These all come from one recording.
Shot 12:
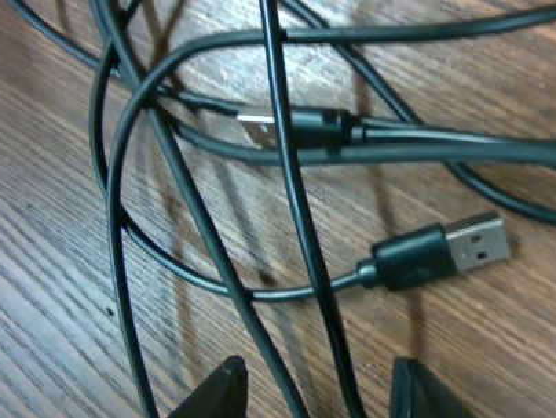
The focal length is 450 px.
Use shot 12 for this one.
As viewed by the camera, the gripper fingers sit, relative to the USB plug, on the left.
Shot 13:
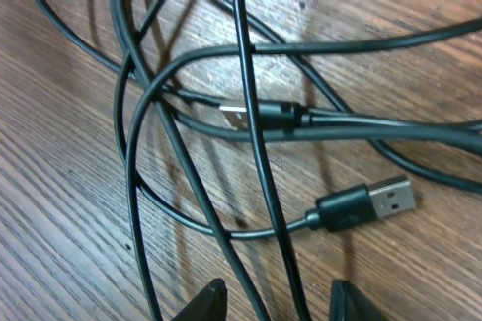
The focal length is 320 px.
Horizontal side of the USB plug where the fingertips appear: left
